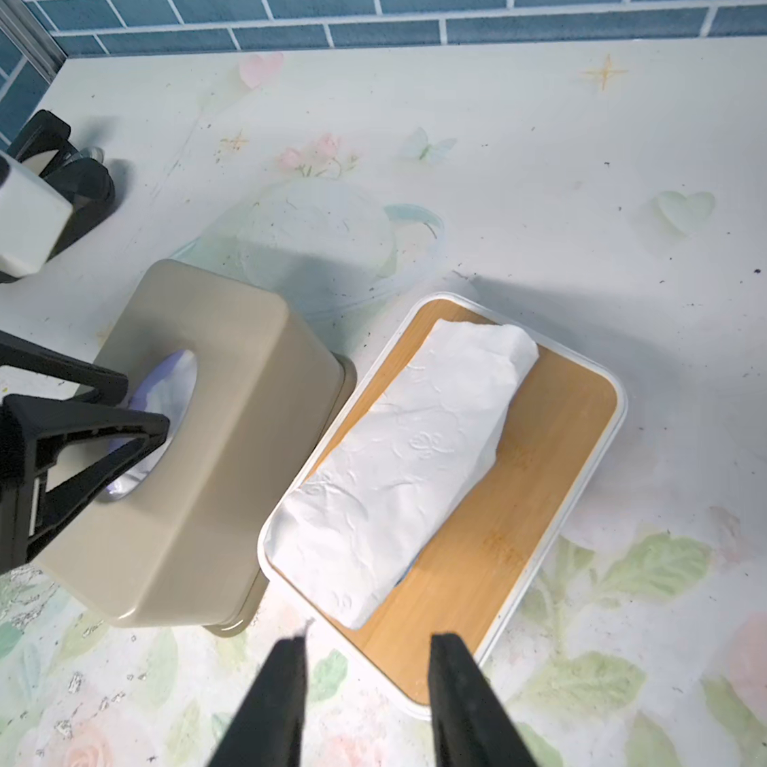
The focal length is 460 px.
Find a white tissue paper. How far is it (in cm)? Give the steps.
Pixel: (355, 523)
Edge pixels: (299, 591), (514, 326)
Span in pixels = √((514 - 299)² + (591 - 326)²) = 341 px
True span ≈ 13.7 cm
Distance from the camera = focal length · true span / span in pixels = 460 · 13.7 / 341 = 18.5 cm
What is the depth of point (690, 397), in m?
0.273
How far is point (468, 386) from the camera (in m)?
0.202
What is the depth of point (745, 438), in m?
0.258
